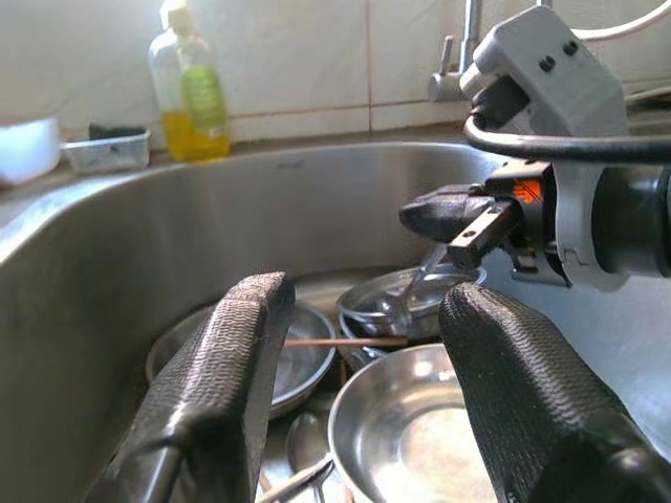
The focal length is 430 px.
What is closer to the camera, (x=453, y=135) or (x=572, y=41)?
(x=572, y=41)

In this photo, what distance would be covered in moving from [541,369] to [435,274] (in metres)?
0.42

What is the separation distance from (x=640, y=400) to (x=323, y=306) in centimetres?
31.5

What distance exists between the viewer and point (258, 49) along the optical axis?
0.50 metres

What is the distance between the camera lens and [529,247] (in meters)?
0.19

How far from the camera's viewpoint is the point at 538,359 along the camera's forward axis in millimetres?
66

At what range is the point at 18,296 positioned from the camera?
26.4 centimetres

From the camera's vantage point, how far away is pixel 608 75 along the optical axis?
167 mm

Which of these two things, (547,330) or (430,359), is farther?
(430,359)

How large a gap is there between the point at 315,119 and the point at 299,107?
0.03 meters

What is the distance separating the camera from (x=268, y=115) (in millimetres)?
529

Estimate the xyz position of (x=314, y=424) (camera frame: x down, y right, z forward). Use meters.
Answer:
(0.156, -0.021, 0.376)

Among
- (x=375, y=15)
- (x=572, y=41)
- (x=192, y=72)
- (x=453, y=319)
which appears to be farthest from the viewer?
(x=375, y=15)

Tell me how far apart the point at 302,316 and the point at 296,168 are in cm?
17.5

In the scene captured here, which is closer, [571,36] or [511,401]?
[511,401]

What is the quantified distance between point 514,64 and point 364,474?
250mm

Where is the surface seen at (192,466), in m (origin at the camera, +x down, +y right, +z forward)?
(0.031, -0.021, 0.061)

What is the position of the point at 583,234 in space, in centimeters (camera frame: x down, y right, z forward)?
(-0.6, 9.7, 16.6)

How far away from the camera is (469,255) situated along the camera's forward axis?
0.580ft

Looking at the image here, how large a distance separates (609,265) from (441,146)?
0.34 metres

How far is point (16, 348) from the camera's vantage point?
249 millimetres

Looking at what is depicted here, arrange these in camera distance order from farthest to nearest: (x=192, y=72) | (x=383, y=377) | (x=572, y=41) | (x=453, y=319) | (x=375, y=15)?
1. (x=375, y=15)
2. (x=192, y=72)
3. (x=383, y=377)
4. (x=572, y=41)
5. (x=453, y=319)

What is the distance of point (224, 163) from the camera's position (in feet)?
1.57
